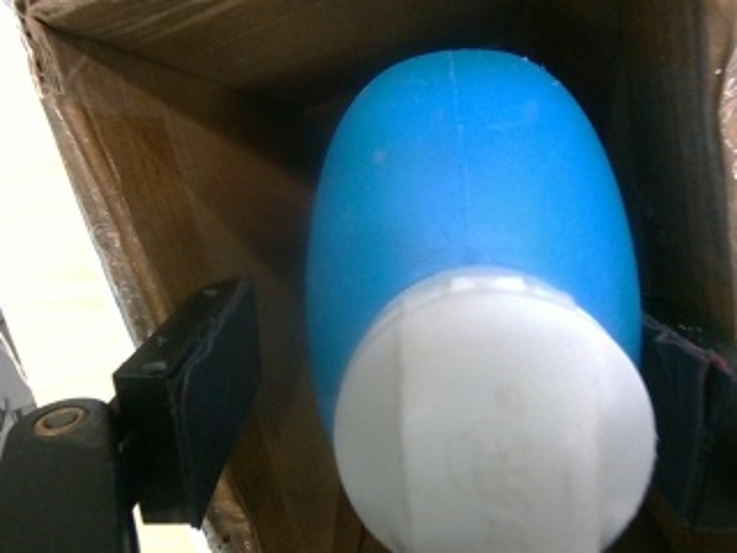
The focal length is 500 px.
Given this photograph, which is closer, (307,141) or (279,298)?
(279,298)

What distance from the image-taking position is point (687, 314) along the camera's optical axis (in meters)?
0.076

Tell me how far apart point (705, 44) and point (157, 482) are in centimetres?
9.4

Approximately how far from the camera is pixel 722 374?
6.2cm

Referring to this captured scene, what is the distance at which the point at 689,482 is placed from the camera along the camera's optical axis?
0.069 m

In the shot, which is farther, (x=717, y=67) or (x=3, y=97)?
(x=3, y=97)

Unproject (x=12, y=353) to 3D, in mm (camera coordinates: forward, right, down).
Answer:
(1074, -768, 167)

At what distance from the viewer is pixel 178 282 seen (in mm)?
92

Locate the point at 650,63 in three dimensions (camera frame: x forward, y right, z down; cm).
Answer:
(8.0, 4.6, -3.5)

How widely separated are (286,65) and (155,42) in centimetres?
5.2

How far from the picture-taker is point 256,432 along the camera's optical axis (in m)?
0.101

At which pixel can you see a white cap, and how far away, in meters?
(494,415), 0.057 meters

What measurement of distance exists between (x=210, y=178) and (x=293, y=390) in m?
0.059

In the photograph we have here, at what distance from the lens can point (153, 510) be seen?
6.6 cm

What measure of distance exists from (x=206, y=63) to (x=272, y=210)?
51 millimetres

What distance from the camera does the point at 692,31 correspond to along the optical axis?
6.9cm

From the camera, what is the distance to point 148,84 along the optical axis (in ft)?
0.332
